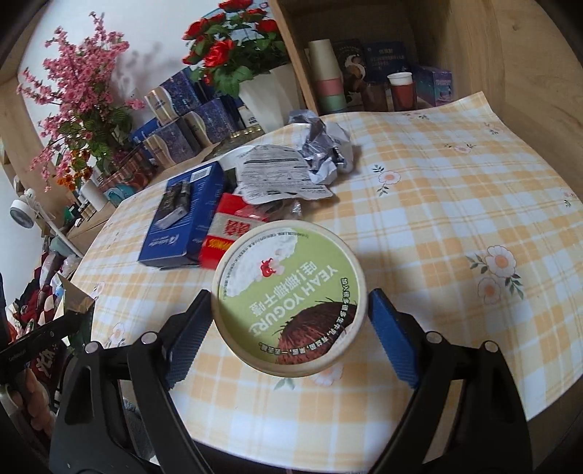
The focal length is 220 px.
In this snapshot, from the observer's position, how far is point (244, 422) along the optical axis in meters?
0.129

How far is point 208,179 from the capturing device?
0.928ft

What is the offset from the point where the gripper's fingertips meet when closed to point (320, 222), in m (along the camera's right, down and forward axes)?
(0.032, -0.049, 0.129)

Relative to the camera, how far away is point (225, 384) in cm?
15.8

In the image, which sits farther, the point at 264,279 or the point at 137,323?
the point at 137,323

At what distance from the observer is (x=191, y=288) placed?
0.252 metres

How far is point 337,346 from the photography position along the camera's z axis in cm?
9.3

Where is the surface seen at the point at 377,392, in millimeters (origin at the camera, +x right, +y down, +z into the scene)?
(61, 113, 122)

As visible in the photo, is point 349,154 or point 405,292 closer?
point 405,292

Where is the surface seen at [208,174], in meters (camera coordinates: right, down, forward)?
(-0.116, -0.082, 0.289)

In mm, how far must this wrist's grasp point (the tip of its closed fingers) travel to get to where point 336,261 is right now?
35

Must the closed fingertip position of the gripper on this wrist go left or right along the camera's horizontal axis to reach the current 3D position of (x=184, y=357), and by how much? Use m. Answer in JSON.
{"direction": "left", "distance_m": 0.044}

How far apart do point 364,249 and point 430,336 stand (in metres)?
0.146

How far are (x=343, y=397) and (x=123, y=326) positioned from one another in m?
0.306

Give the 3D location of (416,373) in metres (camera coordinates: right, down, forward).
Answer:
(0.041, 0.046, 0.055)

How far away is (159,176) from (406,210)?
0.918m

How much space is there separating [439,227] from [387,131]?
256 mm

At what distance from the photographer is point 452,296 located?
14.8 centimetres

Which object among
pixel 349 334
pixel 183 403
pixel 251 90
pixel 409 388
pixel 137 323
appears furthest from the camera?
pixel 251 90

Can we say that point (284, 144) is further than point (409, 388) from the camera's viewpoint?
Yes

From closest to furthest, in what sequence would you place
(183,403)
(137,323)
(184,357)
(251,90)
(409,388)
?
1. (184,357)
2. (409,388)
3. (183,403)
4. (137,323)
5. (251,90)

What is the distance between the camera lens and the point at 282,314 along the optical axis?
10.3 cm

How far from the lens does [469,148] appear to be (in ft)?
0.885

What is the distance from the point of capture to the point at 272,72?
417 mm

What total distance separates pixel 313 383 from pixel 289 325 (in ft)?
0.274

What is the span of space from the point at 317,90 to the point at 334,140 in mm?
277

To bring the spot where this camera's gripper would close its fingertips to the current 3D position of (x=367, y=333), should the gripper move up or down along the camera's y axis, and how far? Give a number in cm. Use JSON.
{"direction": "down", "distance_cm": 4.1}
